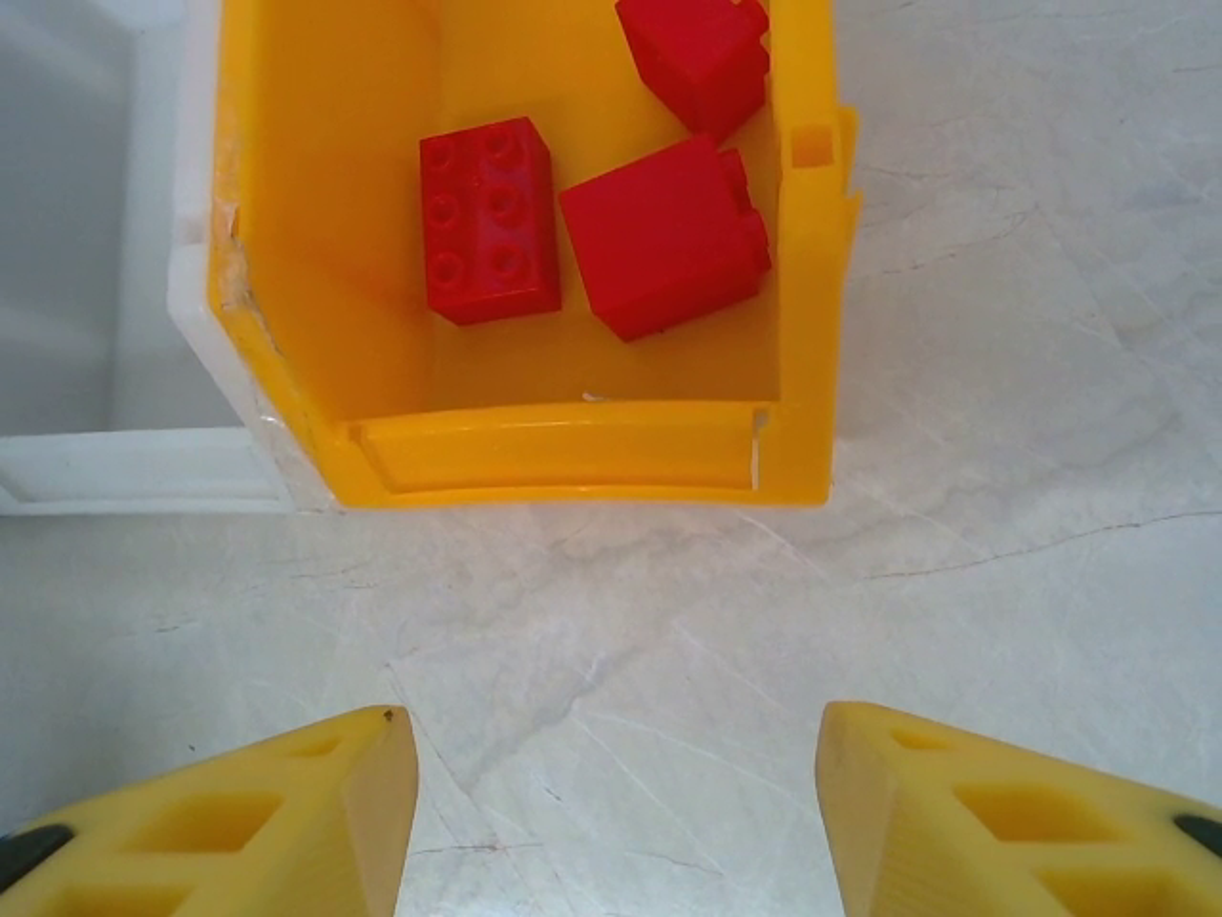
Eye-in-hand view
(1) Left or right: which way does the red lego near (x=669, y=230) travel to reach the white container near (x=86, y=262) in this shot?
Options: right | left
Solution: left
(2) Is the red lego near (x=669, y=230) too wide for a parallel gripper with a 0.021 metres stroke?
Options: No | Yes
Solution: Yes
